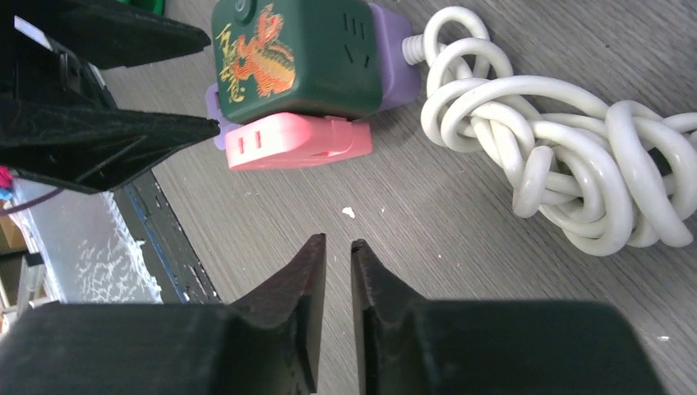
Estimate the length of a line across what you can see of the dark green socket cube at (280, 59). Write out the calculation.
True size ≈ 7.4 cm
Opposite edges: (216, 62), (377, 55)
Apparent size = √((377 − 216)² + (62 − 55)²) = 161 px
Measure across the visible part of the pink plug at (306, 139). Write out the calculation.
True size ≈ 7.1 cm
Opposite edges: (225, 142), (371, 138)
Apparent size = √((371 − 225)² + (142 − 138)²) = 146 px
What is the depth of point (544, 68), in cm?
16.3
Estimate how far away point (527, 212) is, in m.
0.133
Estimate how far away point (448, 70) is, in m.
0.161
